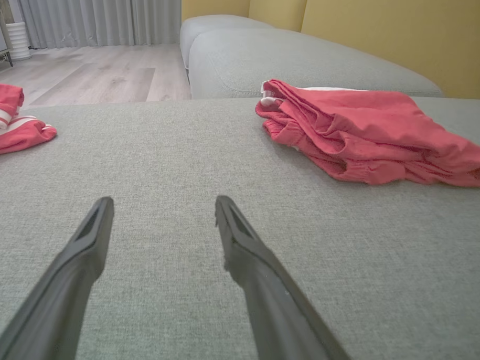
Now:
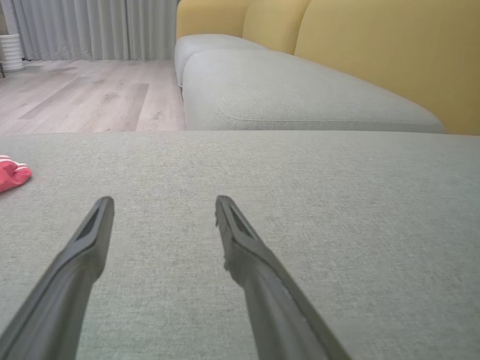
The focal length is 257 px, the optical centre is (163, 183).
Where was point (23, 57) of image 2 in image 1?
[30, 46]
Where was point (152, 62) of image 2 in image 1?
[158, 46]
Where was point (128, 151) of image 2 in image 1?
[140, 114]
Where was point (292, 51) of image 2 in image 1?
[298, 29]
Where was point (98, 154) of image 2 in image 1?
[113, 116]
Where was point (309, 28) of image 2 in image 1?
[315, 4]
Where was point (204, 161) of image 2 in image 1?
[208, 118]
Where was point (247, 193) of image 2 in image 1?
[245, 140]
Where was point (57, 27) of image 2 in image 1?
[62, 13]
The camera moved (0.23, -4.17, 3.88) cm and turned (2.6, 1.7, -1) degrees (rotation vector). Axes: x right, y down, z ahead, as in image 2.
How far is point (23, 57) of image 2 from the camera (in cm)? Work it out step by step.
Same point in image 1: (30, 46)
Lens distortion: small
With the camera's turn undone = (30, 46) rotated by (-2.6, -1.7, 1) degrees = (26, 56)
Disparity in x = 26 - 23 = 3 px, too small to triangulate
Estimated depth ≈ 344.4 cm
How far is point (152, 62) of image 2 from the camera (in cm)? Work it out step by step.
Same point in image 1: (158, 46)
Lens distortion: small
With the camera's turn undone = (158, 46) rotated by (-2.6, -1.7, 1) degrees = (153, 60)
Disparity in y = 60 - 62 = -2 px, too small to triangulate
Estimated depth ≈ 320.4 cm
